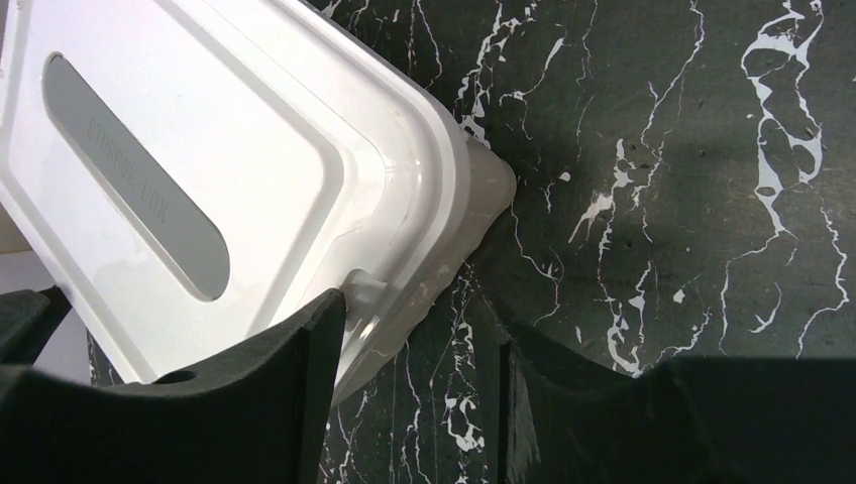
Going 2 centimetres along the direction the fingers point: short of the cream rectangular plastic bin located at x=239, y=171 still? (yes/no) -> yes
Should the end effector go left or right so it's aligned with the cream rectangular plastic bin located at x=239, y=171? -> left
